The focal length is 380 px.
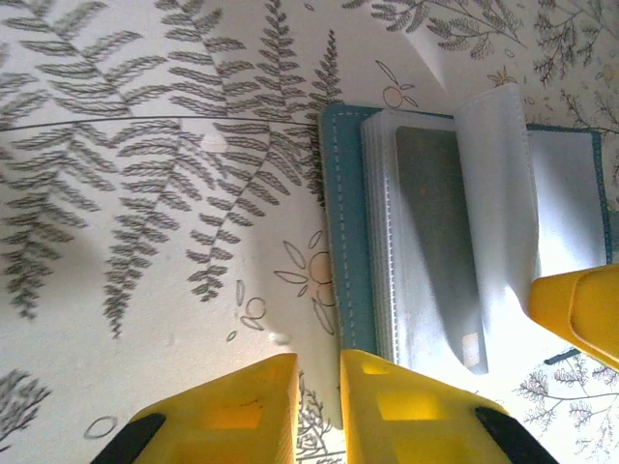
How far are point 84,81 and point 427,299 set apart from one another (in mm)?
111

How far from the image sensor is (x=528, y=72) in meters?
0.174

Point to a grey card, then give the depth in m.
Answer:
(435, 242), 0.120 m

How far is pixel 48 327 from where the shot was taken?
8.4 cm

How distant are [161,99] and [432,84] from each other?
10.0cm

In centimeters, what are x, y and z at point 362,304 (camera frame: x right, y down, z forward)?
(1.5, 2.2, 11.6)

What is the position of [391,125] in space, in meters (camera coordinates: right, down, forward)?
(0.024, -0.033, 0.114)

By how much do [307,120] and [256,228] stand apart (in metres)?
0.038

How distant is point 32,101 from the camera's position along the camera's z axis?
0.085 meters

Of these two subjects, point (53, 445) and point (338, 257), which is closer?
point (53, 445)

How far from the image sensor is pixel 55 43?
88 millimetres

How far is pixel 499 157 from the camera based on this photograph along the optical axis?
0.111m

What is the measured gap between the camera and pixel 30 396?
0.082 m

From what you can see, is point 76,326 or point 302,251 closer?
point 76,326

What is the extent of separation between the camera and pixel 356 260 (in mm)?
116

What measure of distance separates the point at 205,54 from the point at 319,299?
7.8cm

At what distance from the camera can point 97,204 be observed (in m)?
0.090

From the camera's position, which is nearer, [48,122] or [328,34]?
[48,122]
